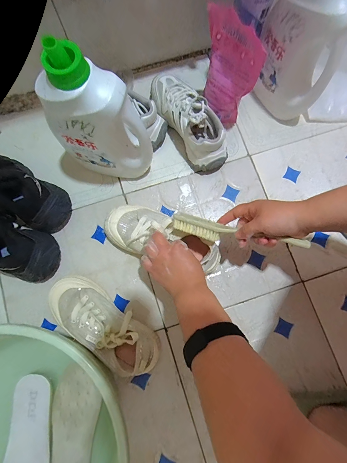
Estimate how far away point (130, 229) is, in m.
0.419
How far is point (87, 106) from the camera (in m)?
0.369
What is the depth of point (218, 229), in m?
0.383
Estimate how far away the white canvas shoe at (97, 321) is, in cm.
45.1
